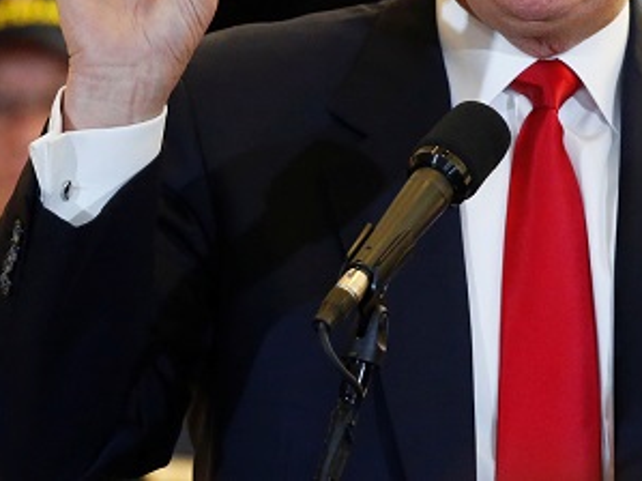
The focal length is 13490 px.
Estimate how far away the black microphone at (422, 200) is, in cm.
778.5
